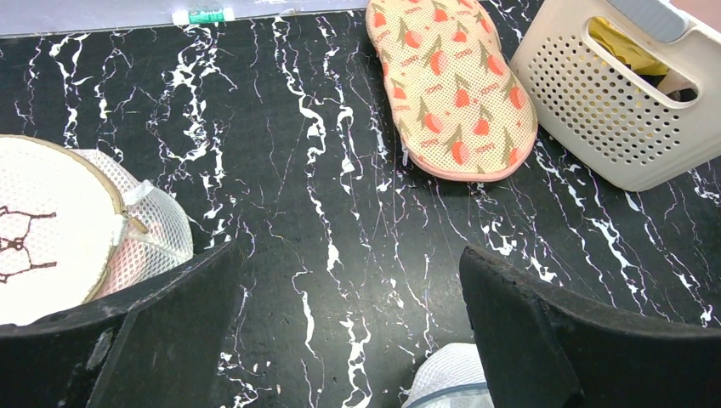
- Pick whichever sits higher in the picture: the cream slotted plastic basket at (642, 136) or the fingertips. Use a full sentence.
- The cream slotted plastic basket at (642, 136) is higher in the picture.
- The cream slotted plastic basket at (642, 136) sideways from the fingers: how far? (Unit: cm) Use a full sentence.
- The lateral move that lines the hand up with the cream slotted plastic basket at (642, 136) is 29.7 centimetres to the right.
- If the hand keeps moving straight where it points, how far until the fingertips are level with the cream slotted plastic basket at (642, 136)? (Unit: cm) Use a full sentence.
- For the fingertips to be even with the cream slotted plastic basket at (642, 136), the arm must advance 21.6 centimetres.
